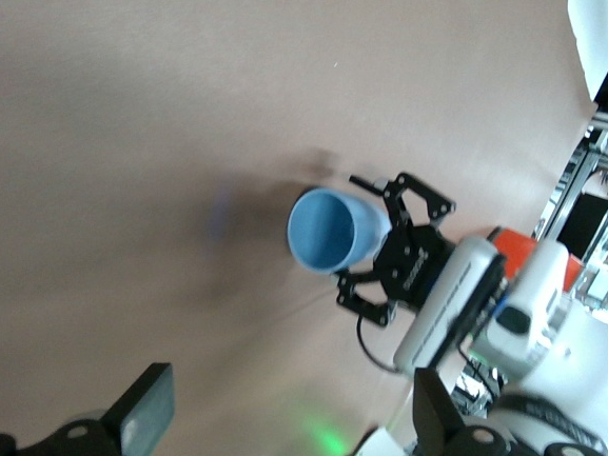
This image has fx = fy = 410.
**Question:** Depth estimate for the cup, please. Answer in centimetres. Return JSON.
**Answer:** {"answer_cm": 44.5}

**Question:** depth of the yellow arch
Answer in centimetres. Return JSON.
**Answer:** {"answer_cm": null}

